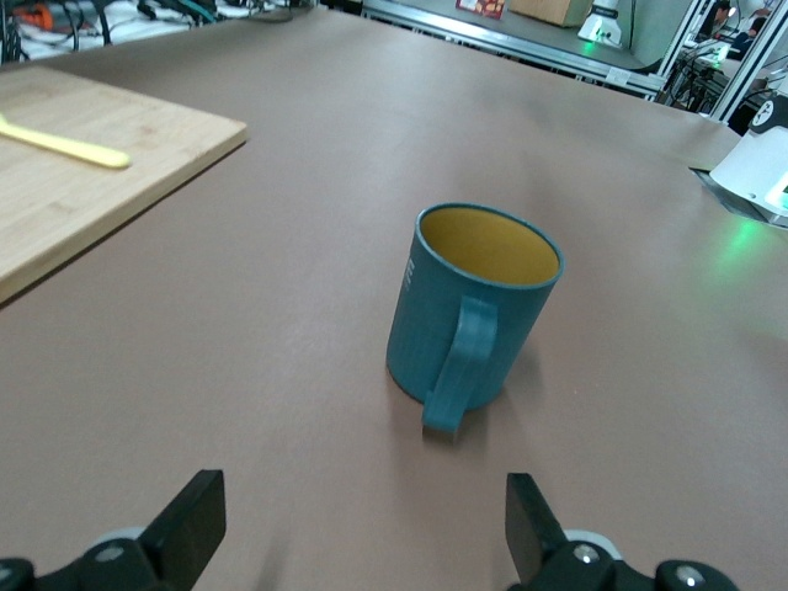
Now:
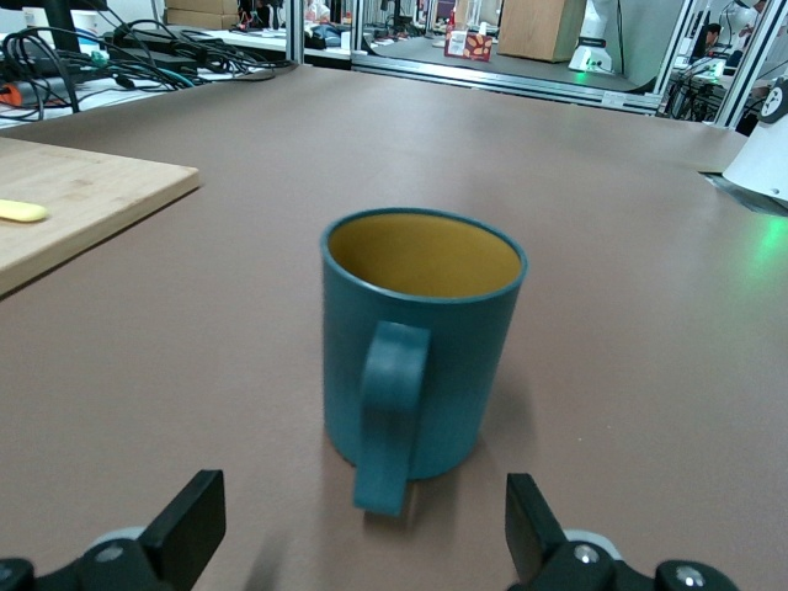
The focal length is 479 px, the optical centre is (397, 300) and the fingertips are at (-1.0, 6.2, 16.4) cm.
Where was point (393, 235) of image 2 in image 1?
[466, 226]
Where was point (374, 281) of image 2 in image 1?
[455, 263]
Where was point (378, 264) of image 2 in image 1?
[455, 247]
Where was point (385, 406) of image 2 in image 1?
[468, 358]
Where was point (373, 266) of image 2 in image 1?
[452, 249]
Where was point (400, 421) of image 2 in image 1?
[474, 369]
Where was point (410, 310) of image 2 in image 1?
[487, 291]
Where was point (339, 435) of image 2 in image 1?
[406, 377]
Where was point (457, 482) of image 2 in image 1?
[488, 415]
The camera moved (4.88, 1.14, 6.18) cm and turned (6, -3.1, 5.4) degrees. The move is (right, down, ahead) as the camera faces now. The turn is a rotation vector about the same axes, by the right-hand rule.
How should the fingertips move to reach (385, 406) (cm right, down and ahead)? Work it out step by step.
In image 1: (468, 358)
Lens distortion: small
With the camera's turn undone = (468, 358) rotated by (-6, 3.1, -5.4) degrees = (504, 402)
Shift in x = 504 - 385 = 119 px
Pixels from centre = 504 - 397 = 107 px
Depth = (focal length * move right - pixels from centre * move ahead) / shift = (479 * 4.88 - 107 * 6.18) / 119 = (2337.52 - 661.26) / 119 = 1676.26 / 119 = 14.1 cm
Right of the camera = (x - centre x) * depth / focal length = (385 - 397) * 14.1 / 479 = -0.4 cm
Down from the camera = (y - centre y) * depth / focal length = (406 - 300) * 14.1 / 479 = 3.1 cm
From the fingertips = (right, down, depth) - fingertips = (-0.4, 3.1, 14.1) - (-1.0, 6.2, 16.4) = (0.6, -3.1, -2.3) cm
Between the fingers? no
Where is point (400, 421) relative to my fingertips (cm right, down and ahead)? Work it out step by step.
In image 1: (474, 369)
Lens distortion: small
With the camera's turn undone = (474, 369) rotated by (-6, 3.1, -5.4) degrees = (511, 413)
Shift in x = 511 - 400 = 111 px
Pixels from centre = 511 - 397 = 114 px
Depth = (focal length * move right - pixels from centre * move ahead) / shift = (479 * 4.88 - 114 * 6.18) / 111 = (2337.52 - 704.52) / 111 = 1633 / 111 = 14.7 cm
Right of the camera = (x - centre x) * depth / focal length = (400 - 397) * 14.7 / 479 = 0.1 cm
Down from the camera = (y - centre y) * depth / focal length = (421 - 300) * 14.7 / 479 = 3.7 cm
From the fingertips = (right, down, depth) - fingertips = (0.1, 3.7, 14.7) - (-1.0, 6.2, 16.4) = (1.1, -2.5, -1.7) cm
Between the fingers? no
